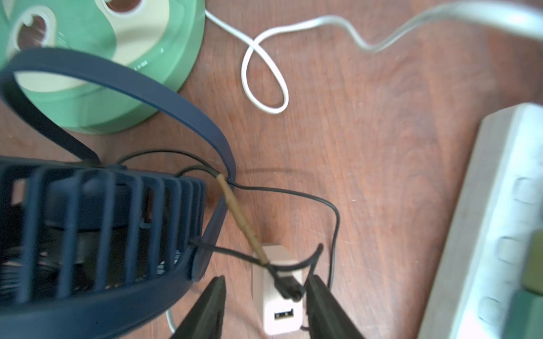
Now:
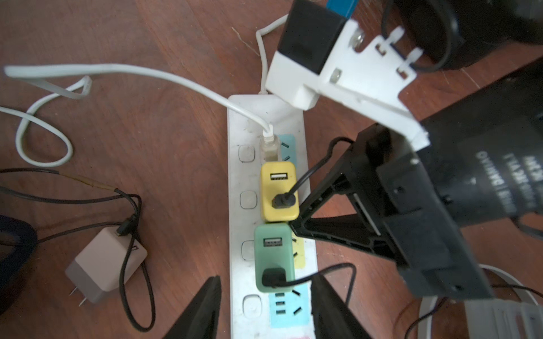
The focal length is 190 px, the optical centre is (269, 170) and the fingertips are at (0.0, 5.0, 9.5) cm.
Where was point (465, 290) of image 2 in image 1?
out of view
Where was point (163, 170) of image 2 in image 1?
[377, 160]
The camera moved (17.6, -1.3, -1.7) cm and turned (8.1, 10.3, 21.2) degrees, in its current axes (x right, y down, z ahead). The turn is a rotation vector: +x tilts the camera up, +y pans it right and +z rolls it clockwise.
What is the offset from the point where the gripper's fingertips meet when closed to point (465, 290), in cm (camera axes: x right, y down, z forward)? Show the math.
Same point in image 1: out of view, so can't triangulate
Depth ≈ 8.2 cm
Right of the camera ≈ 8.5 cm
Down from the camera ≈ 4.9 cm
Offset = (right, down, depth) - fingertips = (8.5, 4.9, 8.2) - (0.0, 5.0, 9.5) = (8.5, -0.1, -1.3) cm
Between the fingers? no
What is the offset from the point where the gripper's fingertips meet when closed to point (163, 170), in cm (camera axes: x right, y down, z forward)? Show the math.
Same point in image 1: (377, 160)
Lens distortion: small
Without the rotation = (377, 160) rotated by (-8.1, -10.3, -21.2) degrees = (330, 157)
Shift in x = 330 - 163 = 167 px
Pixels from centre = 330 - 269 = 61 px
Depth = (focal length * move right - pixels from centre * move ahead) / shift = (190 * 17.6 - 61 * (-1.7)) / 167 = (3344 - (-103.7)) / 167 = 3447.7 / 167 = 20.6 cm
Right of the camera = (x - centre x) * depth / focal length = (163 - 269) * 20.6 / 190 = -11.5 cm
Down from the camera = (y - centre y) * depth / focal length = (170 - 170) * 20.6 / 190 = 0.0 cm
Offset = (right, down, depth) - fingertips = (-11.5, 0.0, 20.6) - (0.0, 5.0, 9.5) = (-11.5, -5.0, 11.1) cm
Between the fingers? no
